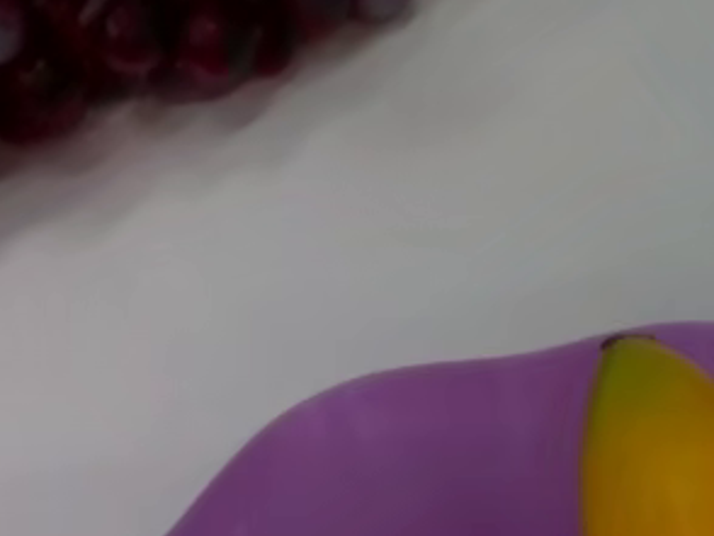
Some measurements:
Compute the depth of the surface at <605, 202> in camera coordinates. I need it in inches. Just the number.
13.4

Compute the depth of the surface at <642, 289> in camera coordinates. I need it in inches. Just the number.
12.8

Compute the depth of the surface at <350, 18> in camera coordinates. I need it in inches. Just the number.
14.9

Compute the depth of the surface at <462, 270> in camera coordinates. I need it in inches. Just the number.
13.2

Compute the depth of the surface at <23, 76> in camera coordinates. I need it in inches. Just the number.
13.7

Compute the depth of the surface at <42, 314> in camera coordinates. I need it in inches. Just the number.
13.6

